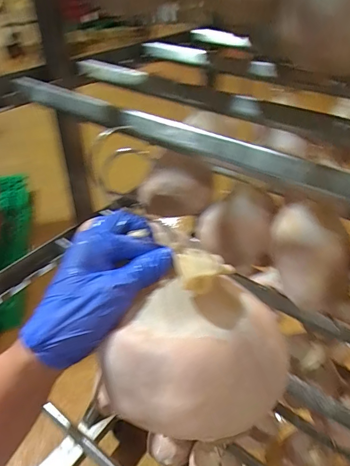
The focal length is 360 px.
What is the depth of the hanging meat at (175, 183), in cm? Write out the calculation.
Edge pixels: (138, 189), (212, 189)
Actual size: about 13.1 cm
Apparent size = 212 - 138 = 74 px
Distance = focal length * actual size / apparent size = 360 * 13.1 / 74 = 63.7 cm
